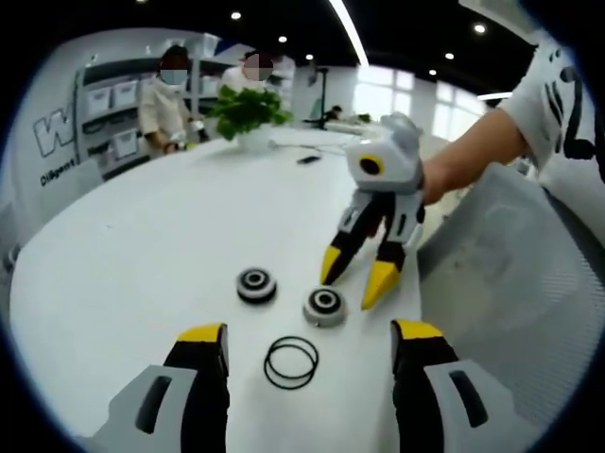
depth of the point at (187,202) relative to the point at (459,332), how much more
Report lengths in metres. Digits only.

0.229

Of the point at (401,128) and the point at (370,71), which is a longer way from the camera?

point at (370,71)

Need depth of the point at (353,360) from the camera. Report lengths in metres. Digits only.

0.151

